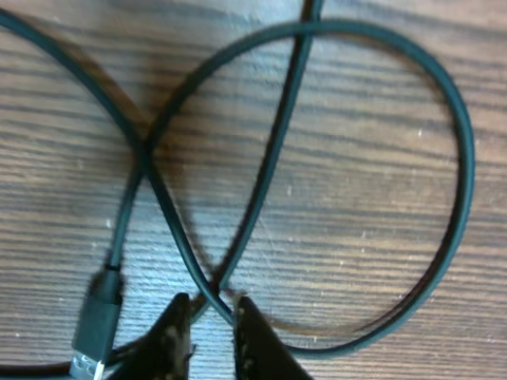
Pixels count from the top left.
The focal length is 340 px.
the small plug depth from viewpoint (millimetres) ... 128
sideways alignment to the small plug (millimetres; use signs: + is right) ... -42
